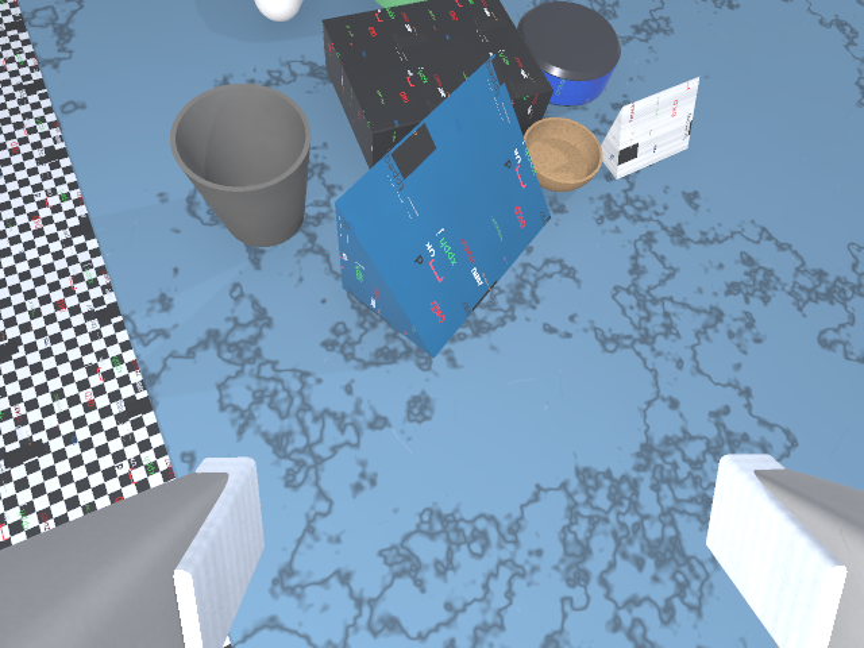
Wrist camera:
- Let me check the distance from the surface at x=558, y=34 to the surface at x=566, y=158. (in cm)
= 10.1
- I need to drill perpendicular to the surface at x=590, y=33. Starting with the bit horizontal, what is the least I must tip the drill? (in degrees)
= 90
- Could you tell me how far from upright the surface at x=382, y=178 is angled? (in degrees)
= 38
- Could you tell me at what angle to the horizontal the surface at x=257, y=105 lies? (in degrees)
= 81
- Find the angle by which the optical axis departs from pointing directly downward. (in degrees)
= 24
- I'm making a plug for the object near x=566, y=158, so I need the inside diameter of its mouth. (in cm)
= 5.6
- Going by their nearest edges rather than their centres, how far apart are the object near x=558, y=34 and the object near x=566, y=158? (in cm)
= 2.9
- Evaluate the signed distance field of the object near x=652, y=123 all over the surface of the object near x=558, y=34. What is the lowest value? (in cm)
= 4.3
